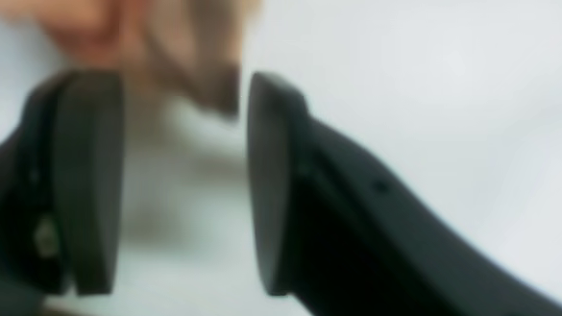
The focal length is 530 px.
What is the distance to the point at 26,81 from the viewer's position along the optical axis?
0.539 feet

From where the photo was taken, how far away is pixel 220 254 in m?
0.19

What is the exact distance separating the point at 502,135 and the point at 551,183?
24 mm

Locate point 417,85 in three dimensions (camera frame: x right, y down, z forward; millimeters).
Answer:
(42, -23, 178)

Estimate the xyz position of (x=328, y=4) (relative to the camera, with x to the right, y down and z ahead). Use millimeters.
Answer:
(14, -47, 166)

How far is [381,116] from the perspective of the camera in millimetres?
180

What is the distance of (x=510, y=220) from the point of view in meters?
0.20

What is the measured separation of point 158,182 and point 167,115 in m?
0.03

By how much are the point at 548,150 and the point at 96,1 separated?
15.0 cm

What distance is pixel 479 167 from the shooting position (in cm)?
18.9

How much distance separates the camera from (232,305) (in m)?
0.20

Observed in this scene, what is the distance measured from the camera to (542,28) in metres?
0.17

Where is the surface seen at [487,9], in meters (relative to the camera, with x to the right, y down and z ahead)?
(0.061, -0.045, 0.171)

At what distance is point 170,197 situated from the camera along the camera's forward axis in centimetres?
18.3

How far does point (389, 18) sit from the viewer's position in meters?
0.17
